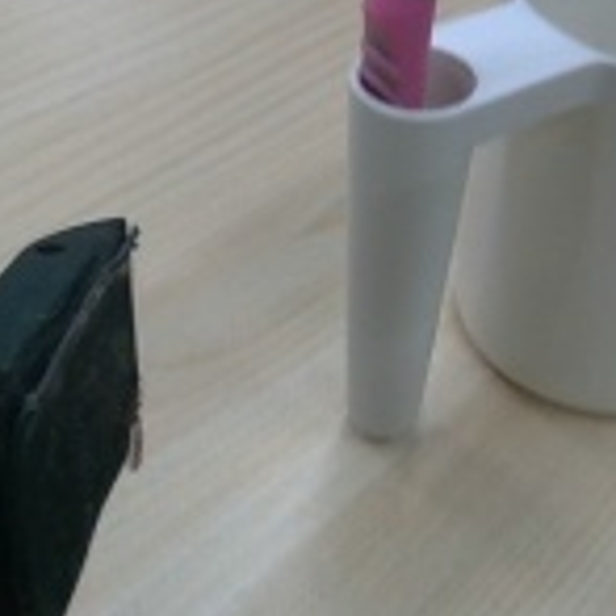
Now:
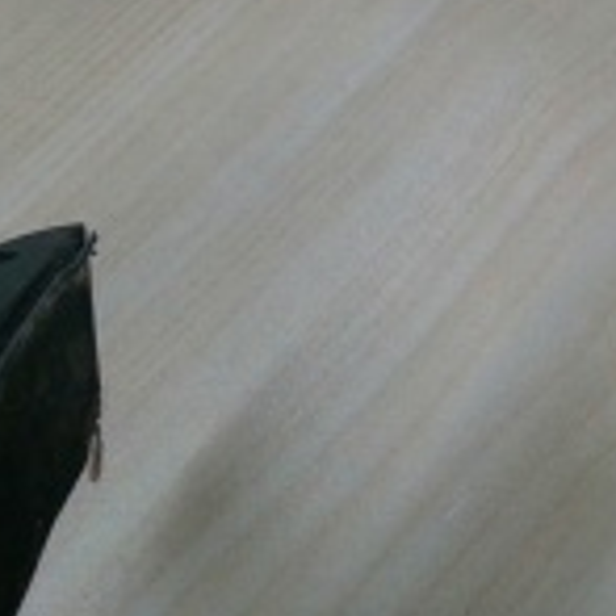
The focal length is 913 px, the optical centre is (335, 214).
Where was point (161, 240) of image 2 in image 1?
out of view
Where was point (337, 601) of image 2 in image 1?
out of view
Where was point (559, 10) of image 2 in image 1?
out of view
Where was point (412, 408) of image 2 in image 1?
out of view
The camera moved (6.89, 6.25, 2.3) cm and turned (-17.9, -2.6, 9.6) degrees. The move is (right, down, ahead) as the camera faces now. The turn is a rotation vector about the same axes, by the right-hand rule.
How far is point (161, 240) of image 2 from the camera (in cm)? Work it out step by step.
In image 1: out of view, so can't triangulate
Depth ≈ 14.2 cm
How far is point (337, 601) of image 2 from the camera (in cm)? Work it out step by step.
In image 1: out of view, so can't triangulate
Depth ≈ 11.4 cm
